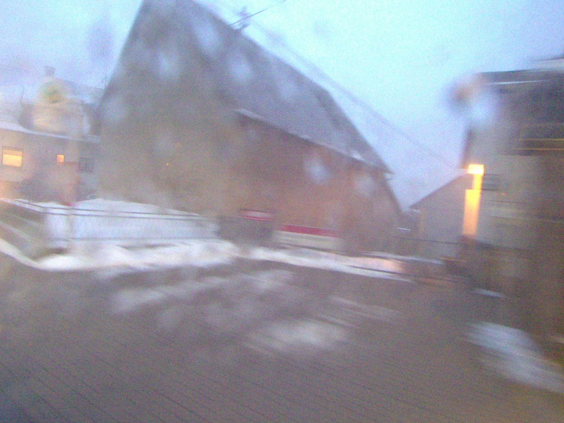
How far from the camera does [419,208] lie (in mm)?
25851

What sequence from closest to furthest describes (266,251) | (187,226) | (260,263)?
(260,263)
(266,251)
(187,226)

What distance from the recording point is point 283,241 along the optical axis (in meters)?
9.48

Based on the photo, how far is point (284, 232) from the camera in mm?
9472

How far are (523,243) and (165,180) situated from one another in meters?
11.1

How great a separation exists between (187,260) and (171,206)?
5.20 meters

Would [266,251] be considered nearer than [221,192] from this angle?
Yes

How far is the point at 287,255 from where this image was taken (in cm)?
931

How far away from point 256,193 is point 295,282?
3866 mm

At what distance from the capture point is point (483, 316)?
561cm

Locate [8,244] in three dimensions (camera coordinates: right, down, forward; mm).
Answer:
(-5702, 661, 7315)

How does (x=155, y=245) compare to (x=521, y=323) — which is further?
(x=155, y=245)

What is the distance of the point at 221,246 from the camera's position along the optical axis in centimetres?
901

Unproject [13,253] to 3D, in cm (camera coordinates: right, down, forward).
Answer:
(-516, 77, 674)

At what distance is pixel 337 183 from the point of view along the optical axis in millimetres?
8979

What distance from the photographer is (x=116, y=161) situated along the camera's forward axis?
15.0 metres

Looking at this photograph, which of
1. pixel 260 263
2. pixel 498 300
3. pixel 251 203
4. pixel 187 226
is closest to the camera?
pixel 498 300

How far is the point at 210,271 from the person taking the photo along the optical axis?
739 centimetres

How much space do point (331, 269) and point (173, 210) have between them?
6.54 m

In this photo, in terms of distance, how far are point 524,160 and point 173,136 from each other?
34.5ft

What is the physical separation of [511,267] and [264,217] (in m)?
5.83

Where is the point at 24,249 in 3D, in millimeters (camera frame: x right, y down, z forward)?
(-4852, 685, 6596)

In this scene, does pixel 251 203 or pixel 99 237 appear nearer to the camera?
pixel 99 237
